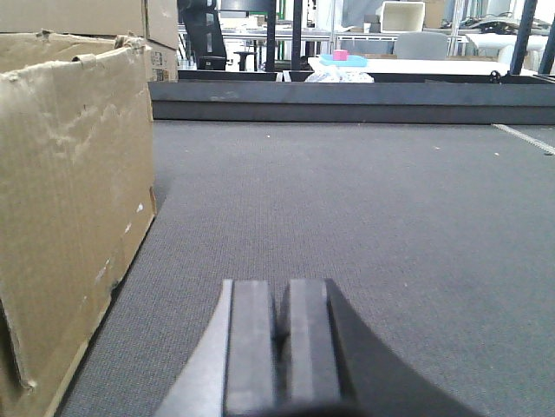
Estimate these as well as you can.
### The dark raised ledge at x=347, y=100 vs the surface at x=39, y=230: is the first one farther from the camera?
yep

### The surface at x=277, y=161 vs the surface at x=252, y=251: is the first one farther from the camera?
yep

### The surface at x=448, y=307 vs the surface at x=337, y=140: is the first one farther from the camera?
nope

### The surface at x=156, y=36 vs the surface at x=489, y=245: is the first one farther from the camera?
yep

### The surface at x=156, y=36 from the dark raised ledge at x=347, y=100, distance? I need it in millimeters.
438 millimeters

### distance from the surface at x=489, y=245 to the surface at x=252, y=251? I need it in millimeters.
248 millimeters

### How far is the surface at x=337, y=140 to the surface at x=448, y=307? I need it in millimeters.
479 millimeters

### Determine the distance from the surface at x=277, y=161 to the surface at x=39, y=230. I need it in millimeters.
478 millimeters

